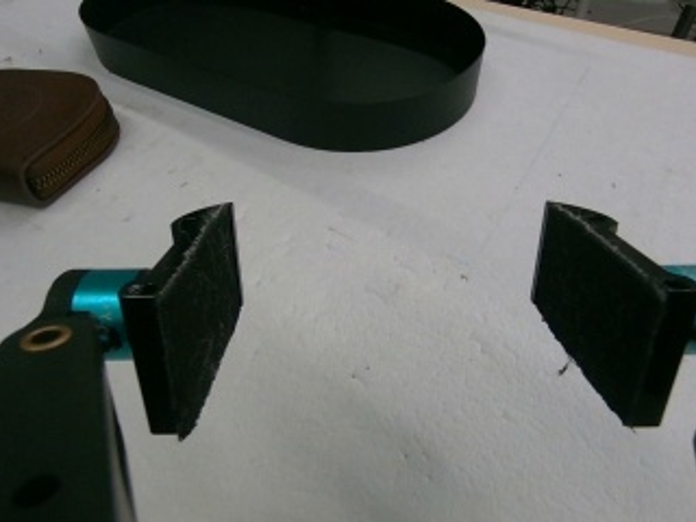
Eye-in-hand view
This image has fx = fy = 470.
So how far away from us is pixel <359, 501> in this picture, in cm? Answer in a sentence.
I'd say 14.2 centimetres.
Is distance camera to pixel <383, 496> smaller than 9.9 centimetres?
No
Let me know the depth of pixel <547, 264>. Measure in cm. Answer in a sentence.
It's 11.0 centimetres away.
